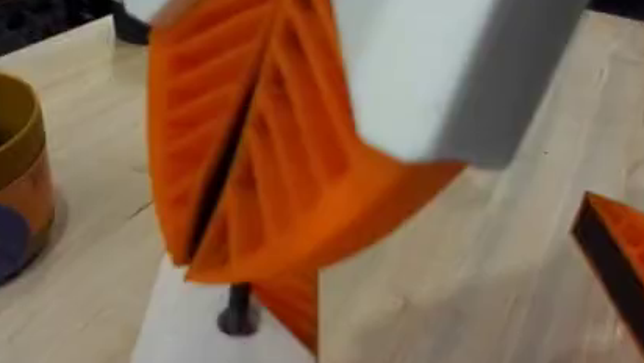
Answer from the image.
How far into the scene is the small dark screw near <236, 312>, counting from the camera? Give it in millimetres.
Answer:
~110 millimeters
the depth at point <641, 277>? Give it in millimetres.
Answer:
~140 millimeters
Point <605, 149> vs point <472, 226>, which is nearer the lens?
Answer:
Point <472, 226>
